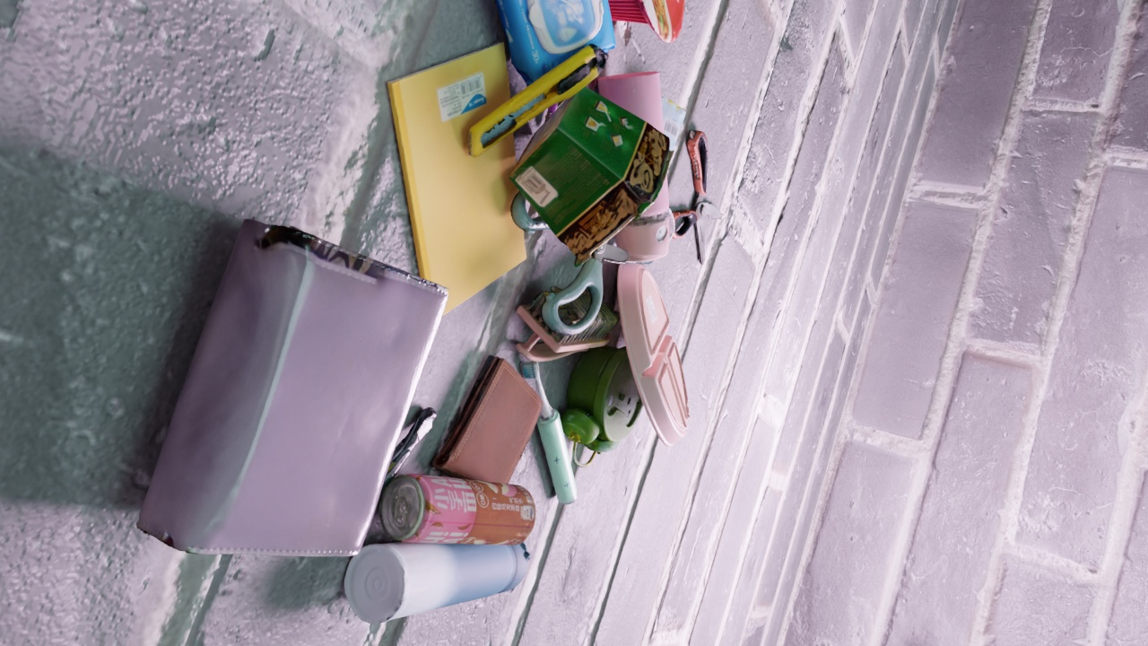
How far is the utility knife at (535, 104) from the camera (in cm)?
70.0
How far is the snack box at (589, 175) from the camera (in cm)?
75.0
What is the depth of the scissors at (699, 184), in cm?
115.9
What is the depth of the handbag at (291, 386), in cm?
53.4
